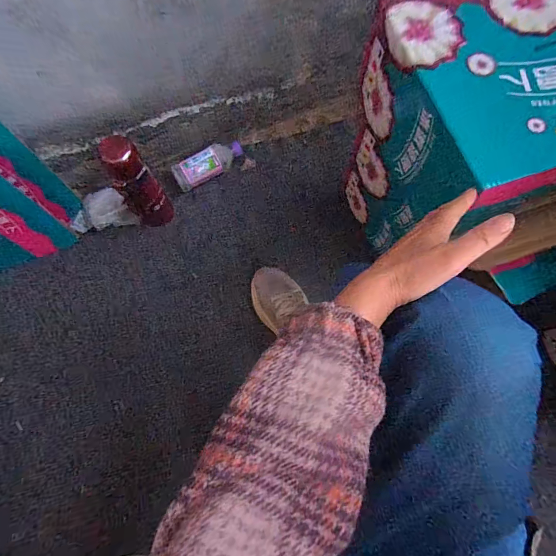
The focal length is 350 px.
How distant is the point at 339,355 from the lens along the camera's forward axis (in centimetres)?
22.7

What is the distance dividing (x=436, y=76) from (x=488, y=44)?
80 mm

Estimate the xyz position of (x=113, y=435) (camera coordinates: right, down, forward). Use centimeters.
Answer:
(-35.4, 33.8, 75.0)

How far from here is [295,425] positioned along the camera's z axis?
201 mm

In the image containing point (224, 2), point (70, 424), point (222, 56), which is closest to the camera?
point (224, 2)

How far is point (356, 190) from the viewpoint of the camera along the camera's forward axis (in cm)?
72.1

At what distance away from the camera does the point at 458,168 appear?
35.1cm

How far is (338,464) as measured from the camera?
20.8 centimetres

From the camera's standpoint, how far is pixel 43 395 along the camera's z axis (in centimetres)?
71.7

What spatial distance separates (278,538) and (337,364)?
9.8 centimetres

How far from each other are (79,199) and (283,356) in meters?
0.696

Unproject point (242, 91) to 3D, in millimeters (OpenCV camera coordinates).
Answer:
(-72, -380, 709)

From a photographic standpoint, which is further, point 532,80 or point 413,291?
point 532,80

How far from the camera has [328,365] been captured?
22.2 cm

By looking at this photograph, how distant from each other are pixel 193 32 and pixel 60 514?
0.931 meters

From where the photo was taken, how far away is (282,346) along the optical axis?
0.239m

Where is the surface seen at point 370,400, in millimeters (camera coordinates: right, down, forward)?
(60, 79, 226)

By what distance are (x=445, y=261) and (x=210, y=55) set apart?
0.589 m

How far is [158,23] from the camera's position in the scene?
1.803ft

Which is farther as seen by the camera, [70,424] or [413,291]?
[70,424]

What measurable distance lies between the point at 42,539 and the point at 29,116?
0.759 meters

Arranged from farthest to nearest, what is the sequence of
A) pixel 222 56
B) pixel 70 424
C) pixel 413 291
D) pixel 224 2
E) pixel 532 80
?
pixel 70 424, pixel 222 56, pixel 224 2, pixel 532 80, pixel 413 291

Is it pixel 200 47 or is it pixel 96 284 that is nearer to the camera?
pixel 200 47
